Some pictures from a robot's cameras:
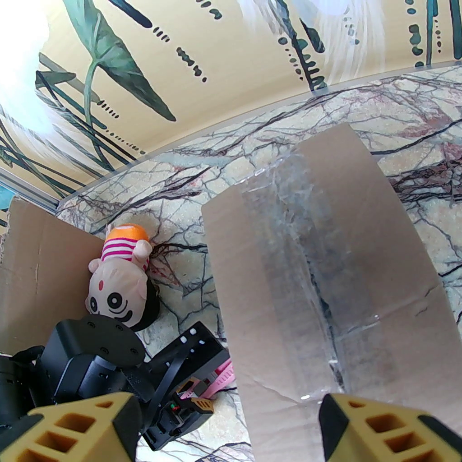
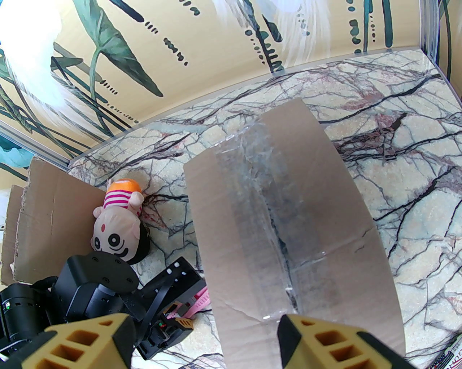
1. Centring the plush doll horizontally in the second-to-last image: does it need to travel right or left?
right
